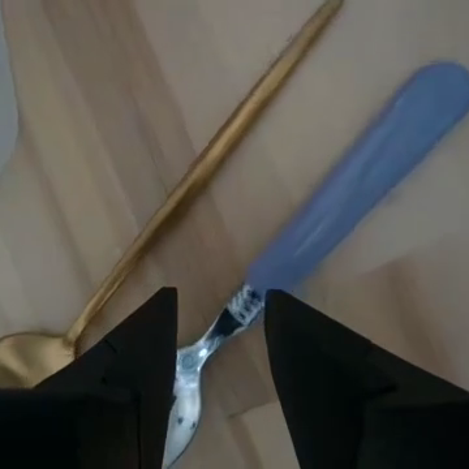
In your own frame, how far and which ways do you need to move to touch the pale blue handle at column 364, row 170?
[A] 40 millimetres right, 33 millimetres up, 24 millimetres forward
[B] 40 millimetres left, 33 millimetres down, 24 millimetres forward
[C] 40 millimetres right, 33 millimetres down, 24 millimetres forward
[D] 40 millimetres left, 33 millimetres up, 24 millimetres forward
A
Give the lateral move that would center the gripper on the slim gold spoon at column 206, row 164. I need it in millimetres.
5 millimetres left
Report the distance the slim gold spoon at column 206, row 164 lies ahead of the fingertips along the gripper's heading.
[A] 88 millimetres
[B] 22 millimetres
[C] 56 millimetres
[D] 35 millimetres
D
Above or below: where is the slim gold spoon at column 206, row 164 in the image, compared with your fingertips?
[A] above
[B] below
A
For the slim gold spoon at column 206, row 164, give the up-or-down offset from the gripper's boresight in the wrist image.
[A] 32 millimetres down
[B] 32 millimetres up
B
